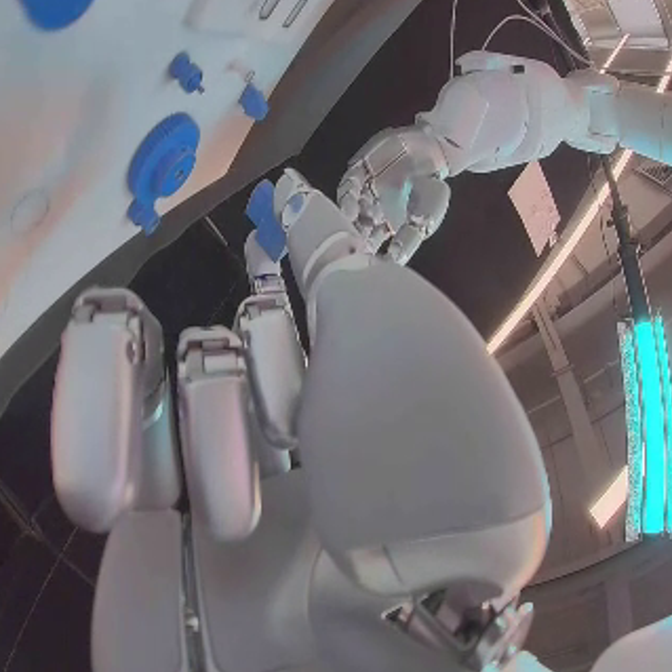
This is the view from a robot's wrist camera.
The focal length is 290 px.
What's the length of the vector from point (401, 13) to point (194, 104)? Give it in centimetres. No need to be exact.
approximately 48 centimetres

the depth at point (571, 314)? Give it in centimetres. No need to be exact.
approximately 240 centimetres

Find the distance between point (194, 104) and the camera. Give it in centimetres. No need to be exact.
approximately 16 centimetres

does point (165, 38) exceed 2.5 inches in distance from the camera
yes

